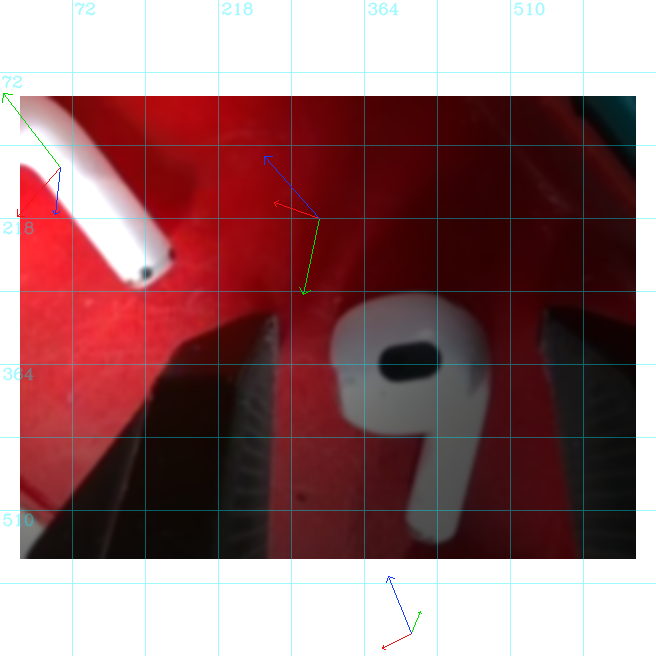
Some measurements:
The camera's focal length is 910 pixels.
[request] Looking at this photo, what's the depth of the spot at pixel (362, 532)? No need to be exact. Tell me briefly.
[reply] Estimated at 0.13 metres.
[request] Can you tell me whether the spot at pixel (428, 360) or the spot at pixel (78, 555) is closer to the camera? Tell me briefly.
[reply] the spot at pixel (78, 555)
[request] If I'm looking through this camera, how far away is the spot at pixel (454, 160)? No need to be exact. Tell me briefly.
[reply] Roughly 0.11 metres from the viewpoint.
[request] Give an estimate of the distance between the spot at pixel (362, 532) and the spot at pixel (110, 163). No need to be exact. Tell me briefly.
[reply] It's about 0.06 metres.
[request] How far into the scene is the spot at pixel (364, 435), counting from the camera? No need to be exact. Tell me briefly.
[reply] That's 0.12 metres.
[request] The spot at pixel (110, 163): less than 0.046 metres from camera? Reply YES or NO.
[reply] NO
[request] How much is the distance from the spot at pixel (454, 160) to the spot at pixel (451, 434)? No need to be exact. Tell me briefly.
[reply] About 0.03 metres, straight-line.
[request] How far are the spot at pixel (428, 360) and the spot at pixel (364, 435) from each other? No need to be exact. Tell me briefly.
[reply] Around 0.02 metres.
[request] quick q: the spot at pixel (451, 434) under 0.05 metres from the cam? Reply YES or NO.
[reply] NO
